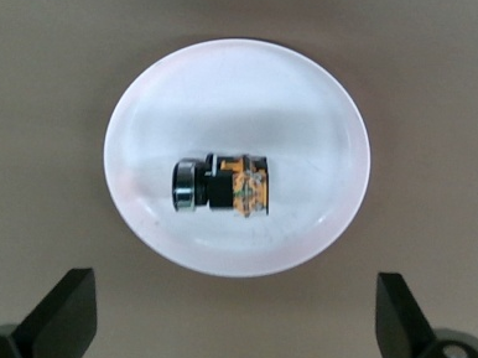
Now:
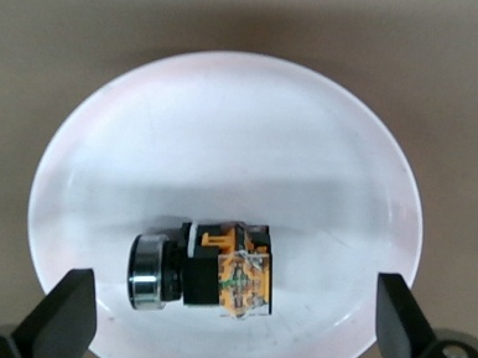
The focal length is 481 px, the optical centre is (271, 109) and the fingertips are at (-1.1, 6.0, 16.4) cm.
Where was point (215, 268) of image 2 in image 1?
[230, 183]
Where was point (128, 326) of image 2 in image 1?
[169, 227]
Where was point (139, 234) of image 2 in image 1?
[177, 162]
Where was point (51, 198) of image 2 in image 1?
[117, 140]
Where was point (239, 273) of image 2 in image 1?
[246, 186]
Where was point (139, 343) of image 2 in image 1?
[178, 238]
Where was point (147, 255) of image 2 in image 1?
[185, 176]
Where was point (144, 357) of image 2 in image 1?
[181, 248]
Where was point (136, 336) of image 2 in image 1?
[176, 233]
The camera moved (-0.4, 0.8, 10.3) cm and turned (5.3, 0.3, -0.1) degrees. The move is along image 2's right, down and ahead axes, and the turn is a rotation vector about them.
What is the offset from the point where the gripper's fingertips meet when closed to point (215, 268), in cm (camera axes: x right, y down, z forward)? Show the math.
In image 1: (230, 183)
Lens distortion: small
Corrected for the turn = (230, 183) rotated by (-5.3, -0.3, 0.1) degrees = (226, 229)
Disparity in y = 229 - 268 = -39 px
Pixels from centre = 229 - 109 = 120 px
Depth = (focal length * move down - pixels from centre * move ahead) / disparity = (481 * 0.8 - 120 * 10.3) / (-39) = (384.8 - 1236) / (-39) = -851.2 / (-39) = 21.8 cm
Right of the camera = (x - centre x) * depth / focal length = (215 - 271) * 21.8 / 481 = -2.5 cm
Down from the camera = (y - centre y) * depth / focal length = (268 - 109) * 21.8 / 481 = 7.2 cm
From the fingertips = (right, down, depth) - fingertips = (-2.5, 7.2, 21.8) - (-1.1, 6.0, 16.4) = (-1.4, 1.2, 5.4) cm
Would closing now pinch that exact spot? no
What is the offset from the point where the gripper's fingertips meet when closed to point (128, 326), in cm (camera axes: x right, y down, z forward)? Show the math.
In image 1: (169, 227)
Lens distortion: small
Corrected for the turn = (169, 227) rotated by (-5.3, -0.3, 0.1) degrees = (163, 275)
Disparity in y = 275 - 326 = -51 px
Pixels from centre = 275 - 109 = 166 px
Depth = (focal length * move down - pixels from centre * move ahead) / disparity = (481 * 0.8 - 166 * 10.3) / (-51) = (384.8 - 1709.8) / (-51) = -1325 / (-51) = 26.0 cm
Right of the camera ≈ -7.8 cm
Down from the camera ≈ 11.8 cm
From the fingertips = (right, down, depth) - fingertips = (-7.8, 11.8, 26.0) - (-1.1, 6.0, 16.4) = (-6.7, 5.8, 9.6) cm
Would closing now pinch that exact spot? no
